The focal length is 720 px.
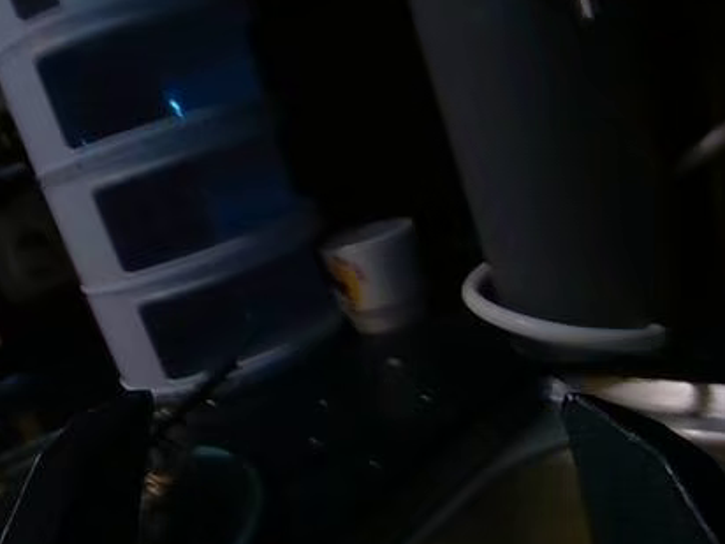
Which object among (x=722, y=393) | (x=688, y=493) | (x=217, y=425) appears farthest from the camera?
(x=217, y=425)

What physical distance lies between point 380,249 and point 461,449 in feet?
0.690

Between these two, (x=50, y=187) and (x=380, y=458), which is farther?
(x=50, y=187)

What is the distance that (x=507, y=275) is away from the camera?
445 mm

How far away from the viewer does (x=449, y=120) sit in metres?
0.444

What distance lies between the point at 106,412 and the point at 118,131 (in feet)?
1.728

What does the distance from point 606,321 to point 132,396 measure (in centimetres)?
36.1

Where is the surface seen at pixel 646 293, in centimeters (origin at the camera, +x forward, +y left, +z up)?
(41.8, -16.0, -1.3)

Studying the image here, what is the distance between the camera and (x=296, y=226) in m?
0.600

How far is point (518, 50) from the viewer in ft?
1.293

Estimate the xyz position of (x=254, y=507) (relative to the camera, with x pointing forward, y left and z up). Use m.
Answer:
(0.342, 0.054, -0.117)

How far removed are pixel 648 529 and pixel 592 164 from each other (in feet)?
1.113

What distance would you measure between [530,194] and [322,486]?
0.201 m

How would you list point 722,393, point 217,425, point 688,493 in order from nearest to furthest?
point 688,493 → point 722,393 → point 217,425

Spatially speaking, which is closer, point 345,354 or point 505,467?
point 505,467

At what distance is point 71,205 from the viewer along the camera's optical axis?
570 mm

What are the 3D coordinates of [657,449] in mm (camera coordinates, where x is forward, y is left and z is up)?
(90, -36, -22)

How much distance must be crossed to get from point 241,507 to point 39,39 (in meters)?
0.400

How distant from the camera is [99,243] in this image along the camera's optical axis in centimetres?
57.0

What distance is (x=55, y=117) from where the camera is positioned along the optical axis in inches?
21.68

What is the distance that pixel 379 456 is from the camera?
1.313 feet

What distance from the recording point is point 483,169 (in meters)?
0.433

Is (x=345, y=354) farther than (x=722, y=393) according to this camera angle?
Yes
